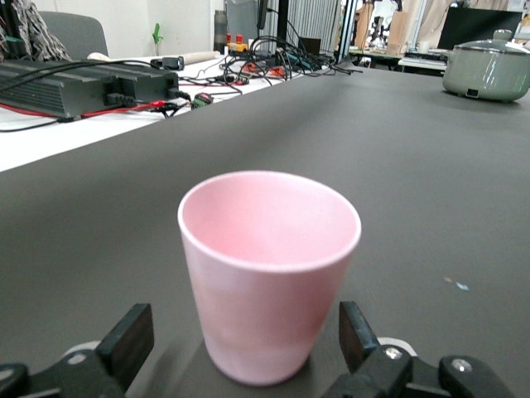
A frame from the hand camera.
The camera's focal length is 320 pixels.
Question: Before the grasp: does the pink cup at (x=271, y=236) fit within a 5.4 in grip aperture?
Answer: yes

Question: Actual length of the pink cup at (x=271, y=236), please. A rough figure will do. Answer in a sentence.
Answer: Measured end to end, the pink cup at (x=271, y=236) is approximately 4 in.

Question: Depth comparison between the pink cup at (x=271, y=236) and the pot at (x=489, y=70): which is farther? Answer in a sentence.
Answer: Ranking the pink cup at (x=271, y=236) and the pot at (x=489, y=70) by depth, the farther comes out as the pot.

